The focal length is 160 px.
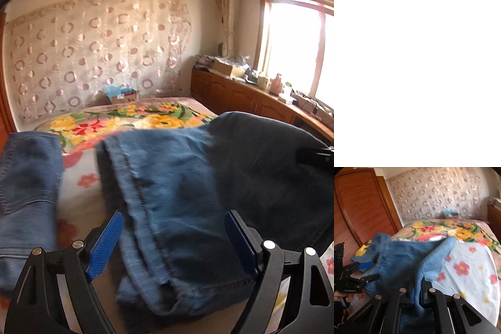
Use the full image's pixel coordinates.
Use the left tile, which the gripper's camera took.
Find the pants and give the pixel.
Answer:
[177,195]

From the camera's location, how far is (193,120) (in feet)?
3.464

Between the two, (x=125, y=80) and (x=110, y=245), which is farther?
(x=125, y=80)

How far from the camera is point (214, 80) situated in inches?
63.29

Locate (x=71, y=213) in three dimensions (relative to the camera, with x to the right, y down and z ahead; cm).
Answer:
(-12.9, 6.1, 17.9)

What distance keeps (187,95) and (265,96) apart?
115.7 cm

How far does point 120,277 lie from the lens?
124mm

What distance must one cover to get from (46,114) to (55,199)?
1909mm

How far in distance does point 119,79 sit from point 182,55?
836 millimetres

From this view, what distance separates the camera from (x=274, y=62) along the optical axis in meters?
1.226

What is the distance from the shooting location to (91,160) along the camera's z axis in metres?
0.261

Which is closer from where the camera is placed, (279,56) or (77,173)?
(77,173)

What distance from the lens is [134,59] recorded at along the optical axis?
1.521 m

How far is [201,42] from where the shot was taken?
160.9 cm

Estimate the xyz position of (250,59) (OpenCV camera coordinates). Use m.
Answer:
(0.962, -1.297, 1.382)

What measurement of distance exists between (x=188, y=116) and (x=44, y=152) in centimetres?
102.2

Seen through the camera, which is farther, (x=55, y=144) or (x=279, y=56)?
(x=279, y=56)

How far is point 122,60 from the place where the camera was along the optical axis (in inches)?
57.90
